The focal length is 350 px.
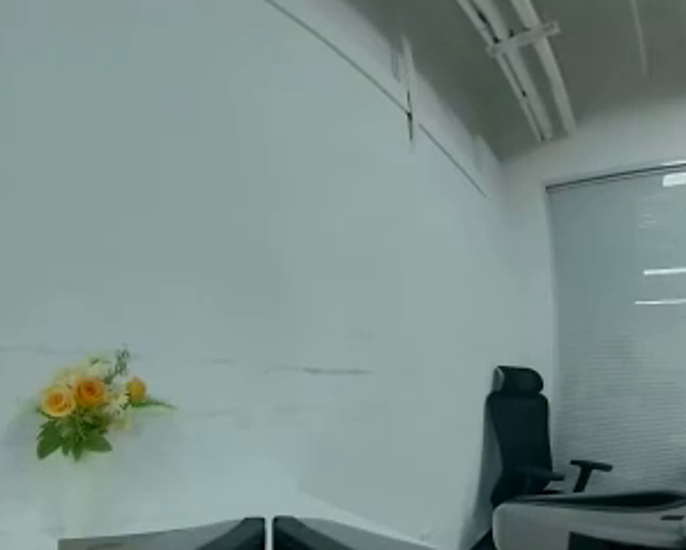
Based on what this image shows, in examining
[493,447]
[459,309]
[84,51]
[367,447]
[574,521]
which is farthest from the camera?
[493,447]

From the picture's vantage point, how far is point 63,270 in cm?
44.6

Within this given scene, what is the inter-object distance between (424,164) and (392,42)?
2.001ft

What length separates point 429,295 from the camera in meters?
1.369

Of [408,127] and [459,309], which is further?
[459,309]

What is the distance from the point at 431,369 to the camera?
1.326m

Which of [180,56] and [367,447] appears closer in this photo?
[180,56]

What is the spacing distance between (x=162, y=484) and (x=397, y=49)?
1.876 metres

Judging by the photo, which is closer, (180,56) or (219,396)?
(219,396)

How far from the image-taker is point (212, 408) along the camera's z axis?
23.87 inches

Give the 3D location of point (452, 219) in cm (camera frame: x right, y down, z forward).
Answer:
(50.4, -26.1, 165.5)

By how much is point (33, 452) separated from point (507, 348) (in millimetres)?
2403

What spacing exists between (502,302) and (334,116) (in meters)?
1.621

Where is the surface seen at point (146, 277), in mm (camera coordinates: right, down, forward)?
(-342, -7, 554)

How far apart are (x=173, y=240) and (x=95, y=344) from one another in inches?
9.49

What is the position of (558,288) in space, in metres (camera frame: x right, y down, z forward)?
(1.458, 0.043, 2.285)

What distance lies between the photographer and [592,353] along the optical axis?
2069mm

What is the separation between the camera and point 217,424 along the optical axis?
23.89 inches

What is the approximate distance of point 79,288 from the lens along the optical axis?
460 mm

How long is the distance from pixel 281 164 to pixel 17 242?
0.611 m

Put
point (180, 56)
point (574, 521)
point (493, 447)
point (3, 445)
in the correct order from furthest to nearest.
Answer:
point (493, 447) → point (180, 56) → point (3, 445) → point (574, 521)

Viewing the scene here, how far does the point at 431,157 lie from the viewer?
62.43 inches

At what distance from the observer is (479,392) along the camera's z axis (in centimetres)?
173.5
